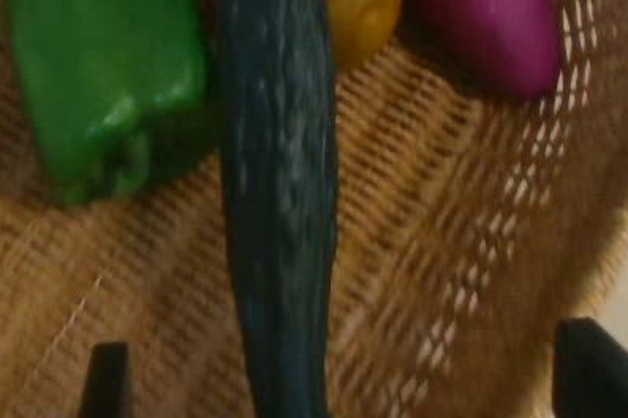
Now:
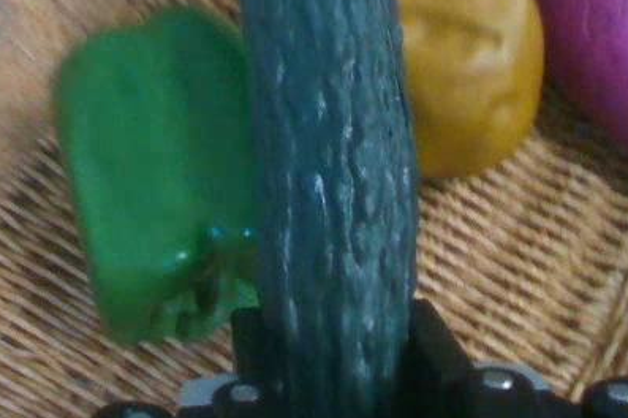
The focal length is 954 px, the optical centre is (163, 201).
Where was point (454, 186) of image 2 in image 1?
hidden
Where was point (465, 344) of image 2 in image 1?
hidden
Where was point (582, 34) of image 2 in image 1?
out of view
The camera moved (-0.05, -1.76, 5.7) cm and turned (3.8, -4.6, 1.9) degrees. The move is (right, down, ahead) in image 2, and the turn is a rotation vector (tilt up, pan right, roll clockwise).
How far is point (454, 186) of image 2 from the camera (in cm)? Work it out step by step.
In image 1: hidden, so can't triangulate
Depth ≈ 29.3 cm
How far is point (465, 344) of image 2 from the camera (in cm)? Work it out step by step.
In image 1: hidden, so can't triangulate
Depth ≈ 27.6 cm
